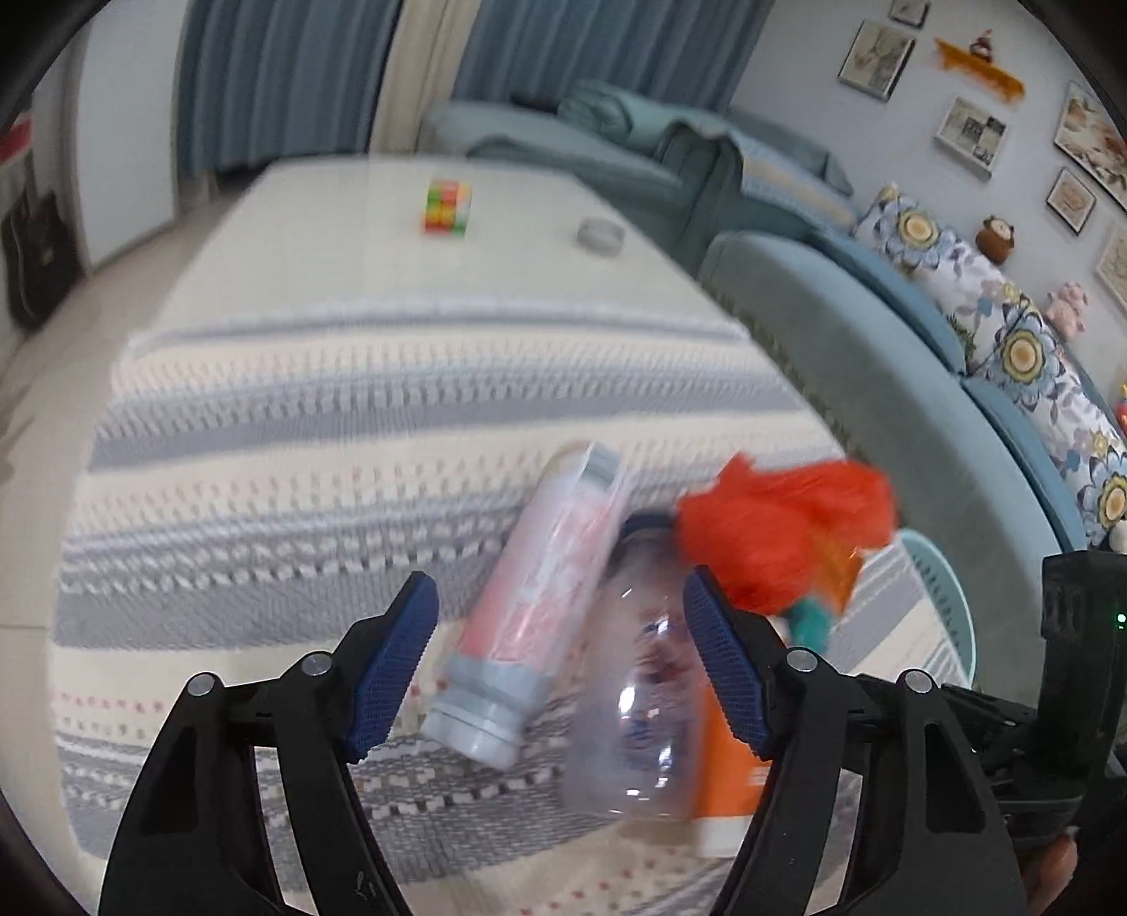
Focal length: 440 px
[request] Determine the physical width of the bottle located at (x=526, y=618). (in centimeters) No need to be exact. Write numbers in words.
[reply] four centimetres
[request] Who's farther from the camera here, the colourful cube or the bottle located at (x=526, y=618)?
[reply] the colourful cube
